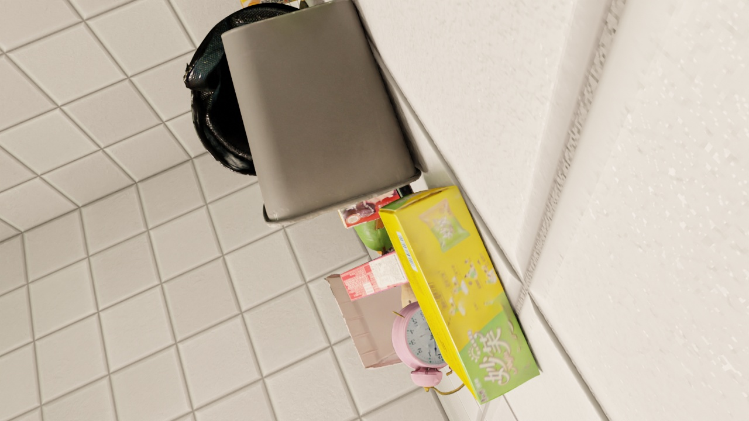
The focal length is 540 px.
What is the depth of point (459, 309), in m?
0.55
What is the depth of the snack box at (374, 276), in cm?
91.8
